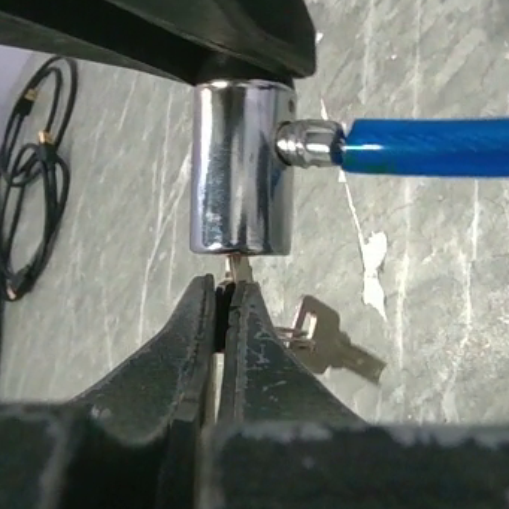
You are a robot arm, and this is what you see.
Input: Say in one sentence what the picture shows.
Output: A gripper is holding a key at a shiny metal cable lock over a grey, streaked surface.
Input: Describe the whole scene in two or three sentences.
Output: A dark gripper holds a key at the bottom of a shiny metal lock cylinder, which has a blue cable attached to its side and is held from above by another dark gripper or clamp. A second key hangs beside the gripper's jaws. Behind them is a grey, streaked surface with a coiled black cable on the left.
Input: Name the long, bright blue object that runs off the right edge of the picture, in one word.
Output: Cable
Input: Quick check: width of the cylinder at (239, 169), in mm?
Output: 22 millimeters
